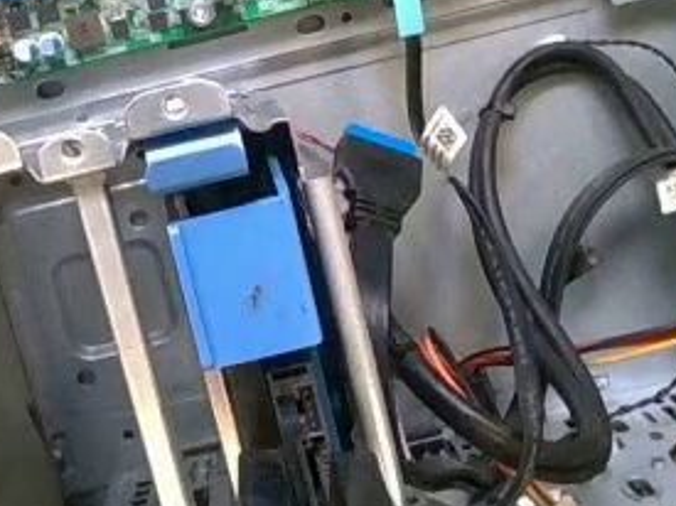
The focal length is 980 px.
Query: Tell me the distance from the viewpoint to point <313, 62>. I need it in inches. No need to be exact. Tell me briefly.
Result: Looks like 12 inches.
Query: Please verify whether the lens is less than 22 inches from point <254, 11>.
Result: Yes
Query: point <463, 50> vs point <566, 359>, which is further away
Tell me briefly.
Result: Point <463, 50> is further away.
